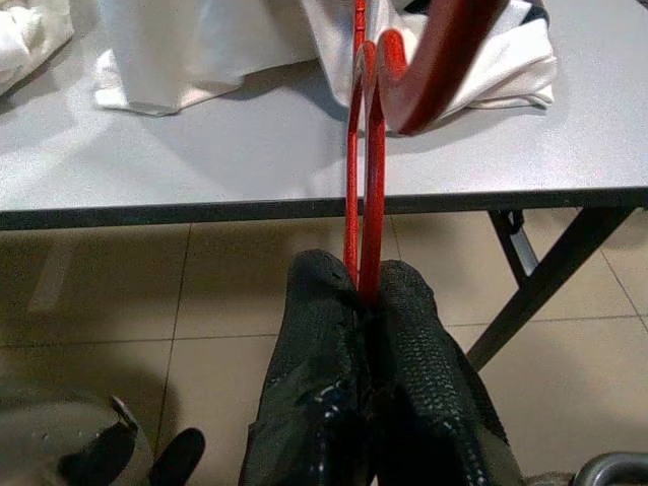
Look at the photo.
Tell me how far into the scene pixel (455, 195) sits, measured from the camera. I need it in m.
The depth is 0.240 m.

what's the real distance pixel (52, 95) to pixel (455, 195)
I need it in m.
0.271 m or so.

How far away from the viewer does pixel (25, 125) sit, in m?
Its depth is about 0.255 m.

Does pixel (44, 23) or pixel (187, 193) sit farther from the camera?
Pixel (44, 23) is the more distant one.

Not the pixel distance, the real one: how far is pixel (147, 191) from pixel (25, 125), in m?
It's about 0.103 m.

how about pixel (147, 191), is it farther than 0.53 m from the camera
No

